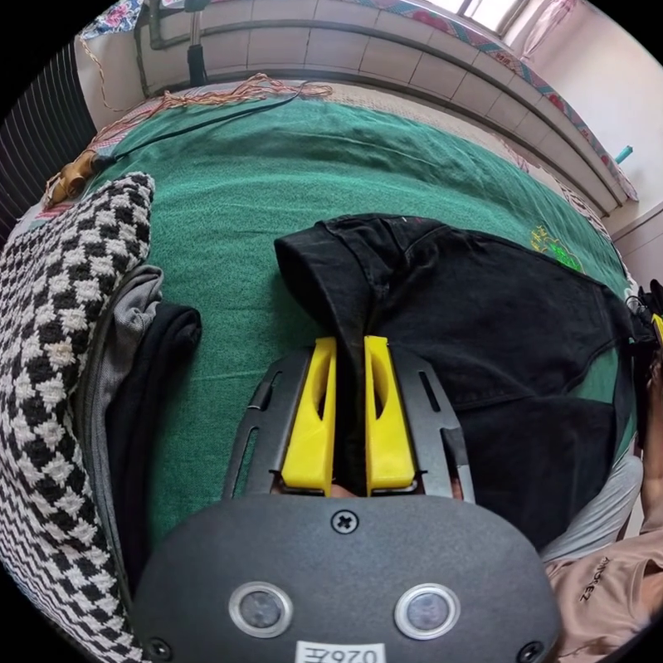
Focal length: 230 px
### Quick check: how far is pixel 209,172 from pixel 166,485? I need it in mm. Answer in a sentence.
Pixel 209,172 and pixel 166,485 are 450 millimeters apart.

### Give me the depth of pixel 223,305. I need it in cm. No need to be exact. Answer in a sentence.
Seen from the camera, pixel 223,305 lies at a depth of 25 centimeters.

